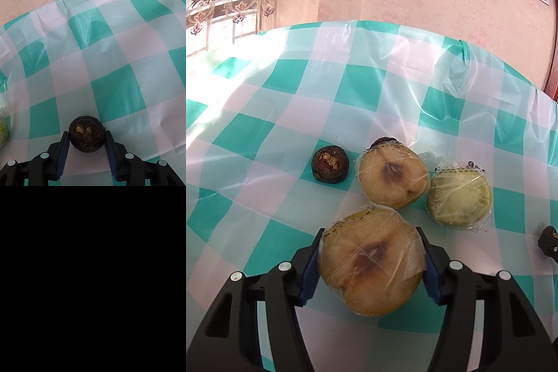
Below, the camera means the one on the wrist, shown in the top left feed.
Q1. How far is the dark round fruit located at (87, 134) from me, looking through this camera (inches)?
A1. about 4.1in

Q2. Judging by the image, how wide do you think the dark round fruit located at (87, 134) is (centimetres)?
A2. about 3.7cm

